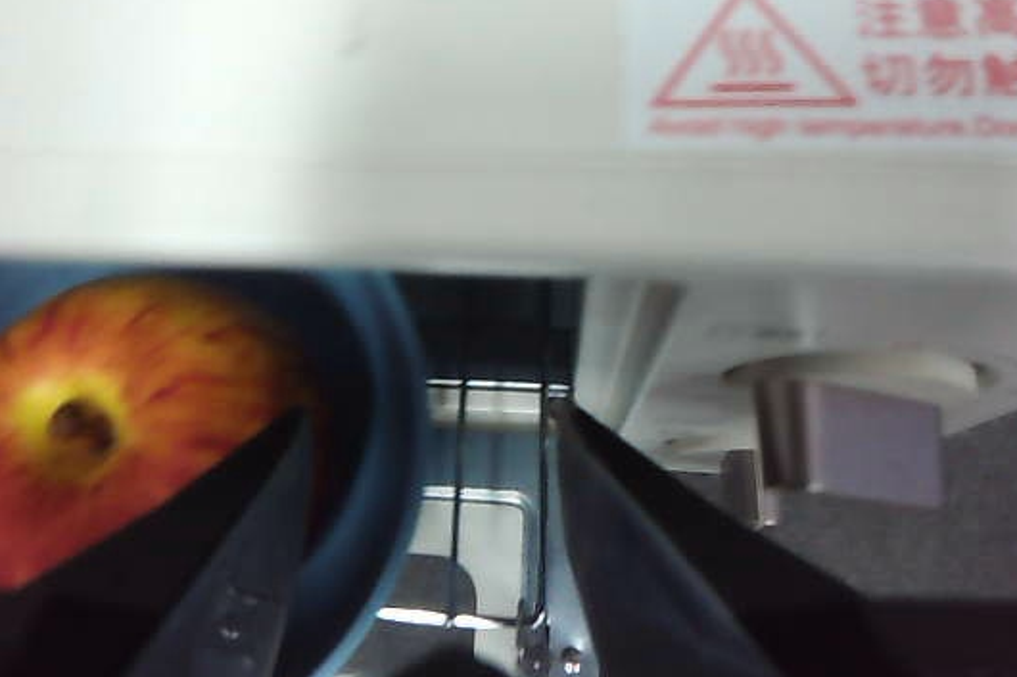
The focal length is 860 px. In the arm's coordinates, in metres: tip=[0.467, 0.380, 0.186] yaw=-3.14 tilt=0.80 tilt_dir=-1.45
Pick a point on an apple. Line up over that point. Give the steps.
Apple: at (108, 397)
Where the gripper would land: (489, 531)
Gap right in the picture ≈ -0.062 m
Gap up in the picture ≈ 0.010 m
Picture right, in the arm's axes = (cos(yaw), sin(yaw)) = (cos(-3.14), sin(-3.14)) = (-1.000, -0.002)
Picture up, in the arm's axes = (-sin(yaw), cos(yaw)) = (0.002, -1.000)
Move = gap right · picture right + gap up · picture up = -0.062 · (-1.000, -0.002) + 0.010 · (0.002, -1.000) = (0.062, -0.010) m
New position = tip + move = (0.467, 0.380) + (0.062, -0.010) = (0.529, 0.370) m
Length of the move = √(0.062² + (-0.010)²) = 0.063 m
Already lined up (within 0.02 m)? 0.063 ≥ 0.02, so no
